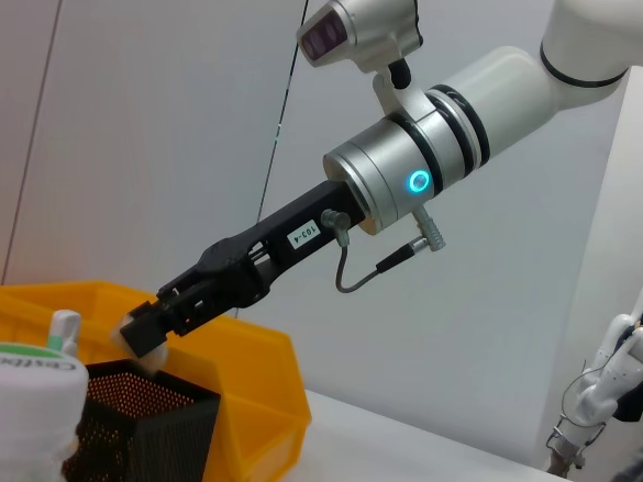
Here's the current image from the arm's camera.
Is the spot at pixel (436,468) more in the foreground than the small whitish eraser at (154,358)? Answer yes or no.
No
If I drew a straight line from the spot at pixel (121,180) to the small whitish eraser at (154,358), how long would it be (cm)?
roughly 24.3 centimeters
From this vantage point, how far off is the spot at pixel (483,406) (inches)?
Depth: 30.8 inches.
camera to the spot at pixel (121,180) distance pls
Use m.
0.614 meters from the camera.
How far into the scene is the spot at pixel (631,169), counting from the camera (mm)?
Maybe 2262 millimeters.
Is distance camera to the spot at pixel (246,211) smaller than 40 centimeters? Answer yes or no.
No
